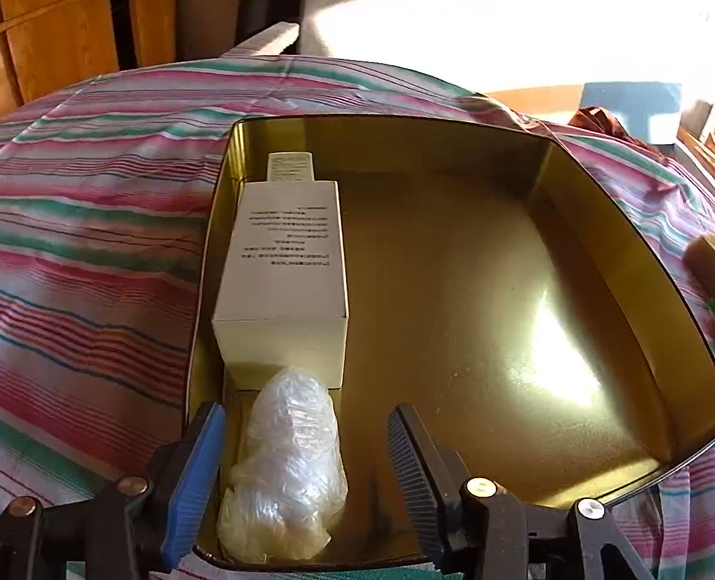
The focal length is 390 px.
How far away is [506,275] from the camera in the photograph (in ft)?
0.83

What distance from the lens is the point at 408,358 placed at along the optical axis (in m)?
0.20

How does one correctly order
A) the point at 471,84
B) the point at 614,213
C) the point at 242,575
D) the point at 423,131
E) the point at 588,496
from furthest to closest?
1. the point at 471,84
2. the point at 423,131
3. the point at 614,213
4. the point at 588,496
5. the point at 242,575

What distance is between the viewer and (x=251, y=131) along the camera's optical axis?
10.39 inches

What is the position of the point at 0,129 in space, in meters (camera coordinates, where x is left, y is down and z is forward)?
(0.530, -0.263, 0.365)

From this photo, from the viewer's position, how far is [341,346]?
0.504 feet

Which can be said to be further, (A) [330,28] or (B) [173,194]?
(A) [330,28]

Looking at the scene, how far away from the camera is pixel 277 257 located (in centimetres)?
15.9

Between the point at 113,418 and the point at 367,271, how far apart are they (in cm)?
16.4

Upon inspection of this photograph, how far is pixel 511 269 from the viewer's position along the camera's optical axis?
257 mm

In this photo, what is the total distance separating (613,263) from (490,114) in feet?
0.88

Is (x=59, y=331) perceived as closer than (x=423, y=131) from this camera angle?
Yes

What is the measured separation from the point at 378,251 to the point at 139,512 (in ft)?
0.69

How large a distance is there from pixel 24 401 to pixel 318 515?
0.17 m

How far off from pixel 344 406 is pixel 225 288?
7.8cm

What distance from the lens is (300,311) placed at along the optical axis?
14.1 centimetres

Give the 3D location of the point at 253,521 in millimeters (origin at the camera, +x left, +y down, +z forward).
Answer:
(31, 72, 102)

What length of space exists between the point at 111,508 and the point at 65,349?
0.520ft

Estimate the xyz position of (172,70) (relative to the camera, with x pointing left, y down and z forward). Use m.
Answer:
(0.253, -0.323, 0.448)

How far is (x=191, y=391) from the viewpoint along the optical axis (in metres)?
0.12

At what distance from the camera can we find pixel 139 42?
0.79 metres

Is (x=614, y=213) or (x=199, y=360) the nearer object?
(x=199, y=360)

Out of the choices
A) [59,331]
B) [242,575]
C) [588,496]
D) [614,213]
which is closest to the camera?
[242,575]
